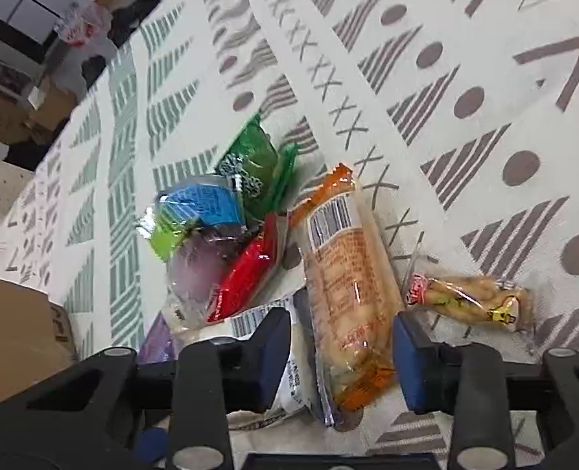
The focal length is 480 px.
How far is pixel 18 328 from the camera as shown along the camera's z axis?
36.2cm

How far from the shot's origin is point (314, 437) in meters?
0.21

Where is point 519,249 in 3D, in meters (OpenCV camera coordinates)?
(0.090, 0.007, 0.177)

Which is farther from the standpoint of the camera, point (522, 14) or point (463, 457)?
point (522, 14)

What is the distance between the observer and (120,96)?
0.53m

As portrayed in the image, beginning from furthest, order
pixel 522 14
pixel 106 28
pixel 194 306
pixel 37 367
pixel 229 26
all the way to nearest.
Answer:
pixel 106 28
pixel 229 26
pixel 37 367
pixel 194 306
pixel 522 14

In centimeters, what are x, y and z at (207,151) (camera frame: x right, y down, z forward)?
(-6.2, -6.2, 35.5)

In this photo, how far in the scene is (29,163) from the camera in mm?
1486

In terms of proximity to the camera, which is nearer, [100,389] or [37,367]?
[100,389]

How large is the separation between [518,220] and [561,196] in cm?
2.0

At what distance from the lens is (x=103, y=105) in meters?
0.57

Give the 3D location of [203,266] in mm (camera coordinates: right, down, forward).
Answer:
(-46, 17, 255)

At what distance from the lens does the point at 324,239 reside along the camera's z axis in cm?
19.7

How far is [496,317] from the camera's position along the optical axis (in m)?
0.16

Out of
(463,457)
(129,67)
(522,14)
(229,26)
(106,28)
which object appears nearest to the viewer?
(463,457)

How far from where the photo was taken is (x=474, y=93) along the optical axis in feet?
0.70

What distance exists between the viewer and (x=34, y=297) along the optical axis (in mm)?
409

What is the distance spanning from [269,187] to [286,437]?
0.434 ft

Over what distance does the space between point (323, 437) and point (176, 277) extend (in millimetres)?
119

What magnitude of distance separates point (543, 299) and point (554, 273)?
0.01 meters

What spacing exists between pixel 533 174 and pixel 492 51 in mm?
73

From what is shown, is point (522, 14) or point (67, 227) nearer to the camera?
point (522, 14)

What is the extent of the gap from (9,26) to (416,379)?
3.66 m
